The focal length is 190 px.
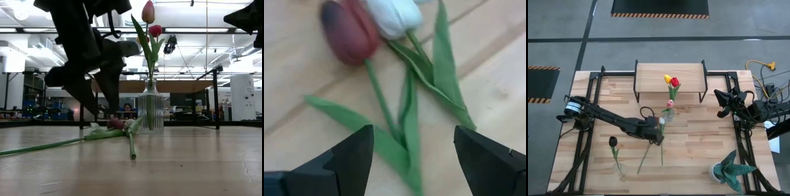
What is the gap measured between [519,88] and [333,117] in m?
0.156

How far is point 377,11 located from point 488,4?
0.099m

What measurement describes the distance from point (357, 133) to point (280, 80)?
7.8 centimetres

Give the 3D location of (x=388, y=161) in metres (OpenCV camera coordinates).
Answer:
(-0.004, 0.047, 0.139)

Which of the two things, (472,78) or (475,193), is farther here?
(472,78)

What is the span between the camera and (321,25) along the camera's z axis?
129 mm

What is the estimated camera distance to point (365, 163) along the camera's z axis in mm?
86

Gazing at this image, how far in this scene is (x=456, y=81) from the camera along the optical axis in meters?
0.149

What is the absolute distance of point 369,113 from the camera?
14.0cm

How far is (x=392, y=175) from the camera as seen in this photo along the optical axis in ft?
0.457

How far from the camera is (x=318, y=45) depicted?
13.6cm

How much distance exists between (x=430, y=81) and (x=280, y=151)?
0.391 feet

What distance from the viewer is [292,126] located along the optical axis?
0.130m

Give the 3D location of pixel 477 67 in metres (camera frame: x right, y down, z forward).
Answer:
(0.069, -0.025, 0.155)

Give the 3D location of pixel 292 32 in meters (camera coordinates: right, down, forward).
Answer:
(-0.073, -0.046, 0.133)

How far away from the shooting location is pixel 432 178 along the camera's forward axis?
14.4 centimetres

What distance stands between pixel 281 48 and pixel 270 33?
0.013 metres

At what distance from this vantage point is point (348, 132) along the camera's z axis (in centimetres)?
13.7

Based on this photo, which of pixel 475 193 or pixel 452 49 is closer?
pixel 475 193

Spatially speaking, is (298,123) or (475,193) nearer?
(475,193)

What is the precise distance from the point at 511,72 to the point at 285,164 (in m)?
0.192
